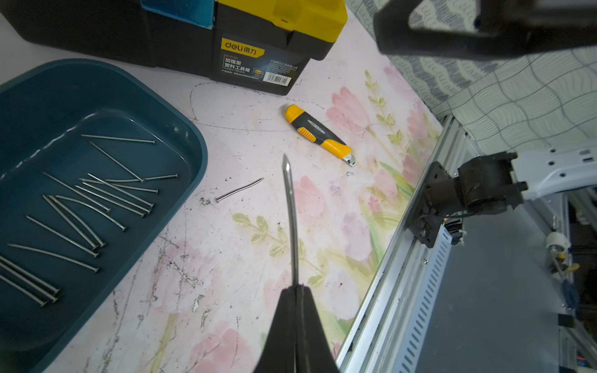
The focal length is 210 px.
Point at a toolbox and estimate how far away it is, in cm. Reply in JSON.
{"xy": [247, 43], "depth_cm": 26.4}
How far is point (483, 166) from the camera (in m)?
0.338
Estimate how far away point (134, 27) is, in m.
0.229
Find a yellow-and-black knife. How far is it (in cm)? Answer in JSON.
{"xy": [313, 131], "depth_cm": 35.6}
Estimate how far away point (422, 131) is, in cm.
52.9
